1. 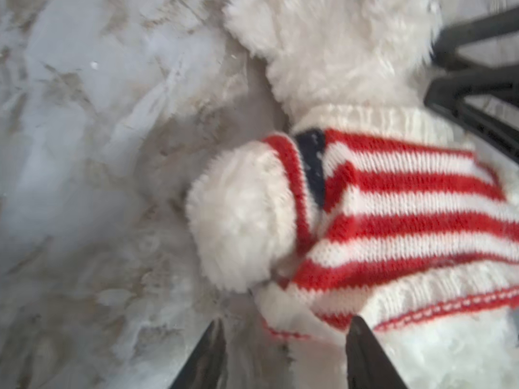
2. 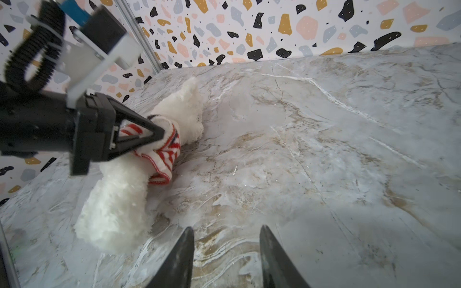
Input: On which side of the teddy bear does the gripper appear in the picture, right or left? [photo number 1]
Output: left
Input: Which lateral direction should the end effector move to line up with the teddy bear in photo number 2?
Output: left
